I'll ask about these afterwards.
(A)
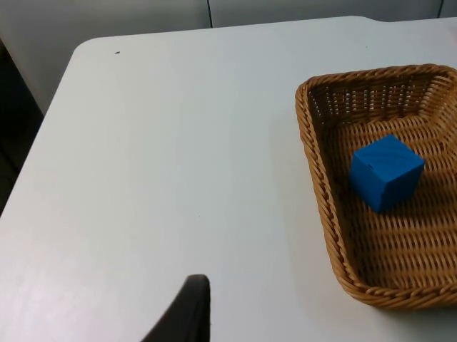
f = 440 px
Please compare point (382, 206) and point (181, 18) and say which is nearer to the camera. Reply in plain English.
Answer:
point (382, 206)
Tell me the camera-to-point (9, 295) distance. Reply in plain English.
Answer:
0.460 metres.
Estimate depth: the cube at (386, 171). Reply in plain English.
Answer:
Roughly 0.433 metres from the viewpoint.
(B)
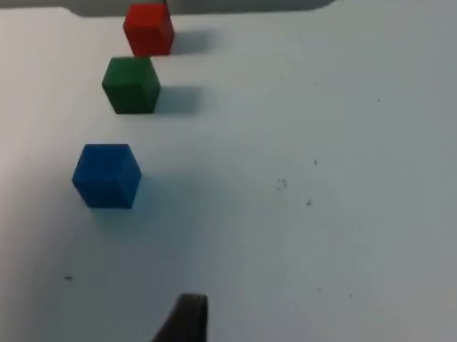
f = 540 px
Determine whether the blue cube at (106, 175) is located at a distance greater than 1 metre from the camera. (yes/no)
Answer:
no
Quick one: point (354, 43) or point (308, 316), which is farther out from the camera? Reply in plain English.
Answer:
It's point (354, 43).
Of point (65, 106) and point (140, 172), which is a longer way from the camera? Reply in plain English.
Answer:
Point (65, 106) is the farther one.
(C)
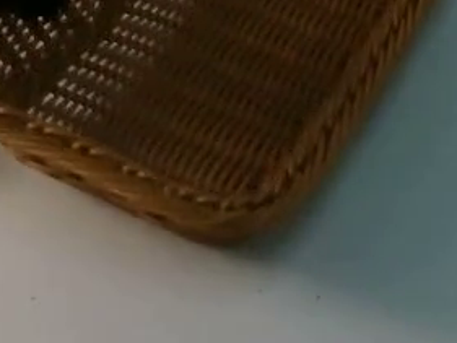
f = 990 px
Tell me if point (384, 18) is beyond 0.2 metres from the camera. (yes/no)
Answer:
yes
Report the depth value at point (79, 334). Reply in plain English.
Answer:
That's 0.460 metres.
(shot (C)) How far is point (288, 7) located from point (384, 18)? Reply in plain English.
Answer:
Just about 0.105 metres.
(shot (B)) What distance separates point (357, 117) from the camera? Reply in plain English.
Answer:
Point (357, 117) sits about 0.610 metres away.
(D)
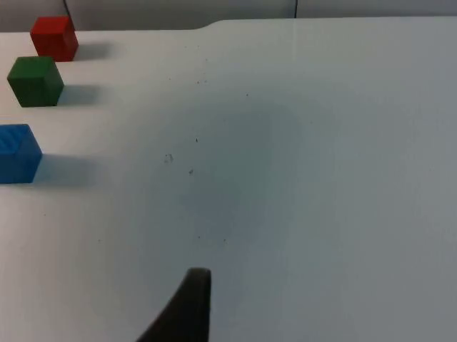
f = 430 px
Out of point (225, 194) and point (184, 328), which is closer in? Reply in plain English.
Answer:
Point (184, 328) is the nearer one.
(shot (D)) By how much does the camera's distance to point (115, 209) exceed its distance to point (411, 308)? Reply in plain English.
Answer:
Something like 0.086 metres.
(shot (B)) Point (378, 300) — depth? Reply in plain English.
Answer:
Approximately 0.472 metres.
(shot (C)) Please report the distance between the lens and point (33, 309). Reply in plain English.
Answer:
It's 0.471 metres away.
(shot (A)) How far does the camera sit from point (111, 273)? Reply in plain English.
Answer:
Approximately 0.464 metres.
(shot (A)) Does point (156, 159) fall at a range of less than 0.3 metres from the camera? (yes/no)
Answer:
no
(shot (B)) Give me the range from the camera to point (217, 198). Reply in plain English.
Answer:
About 0.568 metres from the camera.
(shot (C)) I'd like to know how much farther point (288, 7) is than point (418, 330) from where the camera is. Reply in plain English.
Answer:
0.138 metres, approximately.
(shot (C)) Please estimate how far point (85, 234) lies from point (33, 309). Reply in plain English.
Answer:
About 0.046 metres apart.
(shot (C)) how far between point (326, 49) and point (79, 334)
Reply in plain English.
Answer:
About 0.209 metres.
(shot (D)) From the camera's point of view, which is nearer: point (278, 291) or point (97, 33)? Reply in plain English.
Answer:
Pretty sure it's point (278, 291).
